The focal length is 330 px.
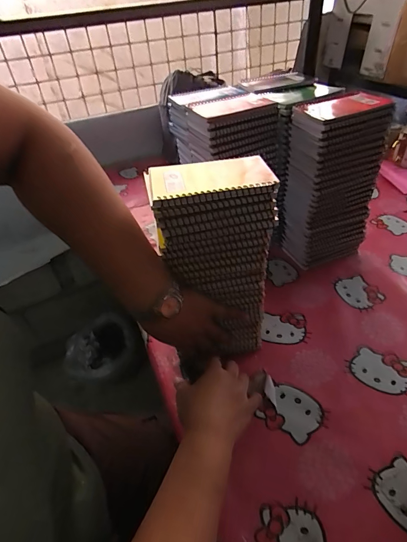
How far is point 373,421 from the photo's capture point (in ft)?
1.403

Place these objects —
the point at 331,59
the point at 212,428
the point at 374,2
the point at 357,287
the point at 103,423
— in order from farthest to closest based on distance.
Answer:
the point at 331,59 → the point at 374,2 → the point at 357,287 → the point at 103,423 → the point at 212,428

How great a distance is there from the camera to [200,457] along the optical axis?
0.309 meters

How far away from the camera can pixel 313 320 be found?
0.569m

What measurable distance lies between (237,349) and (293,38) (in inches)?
45.61

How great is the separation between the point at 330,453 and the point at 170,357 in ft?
0.840

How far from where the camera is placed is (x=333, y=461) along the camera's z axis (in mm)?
397

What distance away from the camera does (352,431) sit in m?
0.420

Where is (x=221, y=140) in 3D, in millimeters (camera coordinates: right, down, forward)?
(28, -204, 537)

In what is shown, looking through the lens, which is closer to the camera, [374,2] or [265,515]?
[265,515]

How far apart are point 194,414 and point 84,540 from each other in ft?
0.488

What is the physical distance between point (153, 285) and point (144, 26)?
95.2cm

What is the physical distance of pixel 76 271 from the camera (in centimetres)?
118.7

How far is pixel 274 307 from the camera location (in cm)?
58.7

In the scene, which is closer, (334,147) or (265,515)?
(265,515)

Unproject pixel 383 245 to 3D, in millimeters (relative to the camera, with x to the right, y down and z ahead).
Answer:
(379, -51, 708)

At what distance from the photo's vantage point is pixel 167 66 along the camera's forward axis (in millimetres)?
1053

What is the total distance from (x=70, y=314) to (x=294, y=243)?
38.55 inches

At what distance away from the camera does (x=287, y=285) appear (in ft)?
2.086

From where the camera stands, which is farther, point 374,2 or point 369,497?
point 374,2

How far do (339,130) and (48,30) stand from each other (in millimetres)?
818

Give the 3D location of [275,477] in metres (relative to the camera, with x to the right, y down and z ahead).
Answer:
(0.085, 0.247, 0.387)

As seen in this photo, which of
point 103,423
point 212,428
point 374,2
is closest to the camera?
point 212,428
